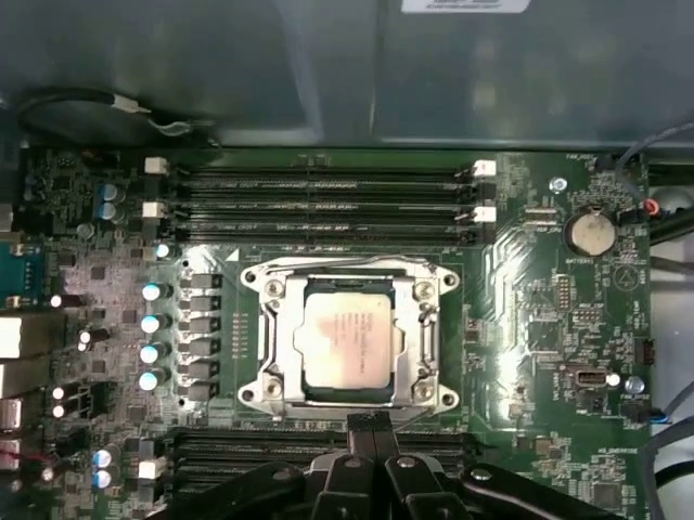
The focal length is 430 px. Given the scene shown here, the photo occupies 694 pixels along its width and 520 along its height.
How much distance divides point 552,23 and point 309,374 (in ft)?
0.516

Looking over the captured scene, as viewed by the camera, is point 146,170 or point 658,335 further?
point 658,335

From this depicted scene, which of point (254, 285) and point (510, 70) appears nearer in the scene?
point (510, 70)

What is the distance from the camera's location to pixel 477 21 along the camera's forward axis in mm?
109

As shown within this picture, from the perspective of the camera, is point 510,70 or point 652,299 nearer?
point 510,70

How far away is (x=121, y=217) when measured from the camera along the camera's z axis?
0.207 metres

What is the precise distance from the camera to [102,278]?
0.206m

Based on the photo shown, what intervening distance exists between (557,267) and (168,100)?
0.608ft

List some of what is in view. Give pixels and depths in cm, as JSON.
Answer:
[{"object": "green motherboard", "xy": [531, 304], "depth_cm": 20.3}, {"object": "cpu", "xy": [347, 339], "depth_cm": 19.5}]

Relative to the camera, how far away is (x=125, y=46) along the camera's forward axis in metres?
0.128

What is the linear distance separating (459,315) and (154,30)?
0.163 metres

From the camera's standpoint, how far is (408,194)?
0.666ft

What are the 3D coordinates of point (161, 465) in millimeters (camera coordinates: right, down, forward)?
(-80, 88, 186)

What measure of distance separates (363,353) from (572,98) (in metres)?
0.131

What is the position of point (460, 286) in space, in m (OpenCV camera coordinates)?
(0.055, 0.010, 0.204)

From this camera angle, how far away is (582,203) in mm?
205

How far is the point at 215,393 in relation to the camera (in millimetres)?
203

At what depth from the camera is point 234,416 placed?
20.2cm
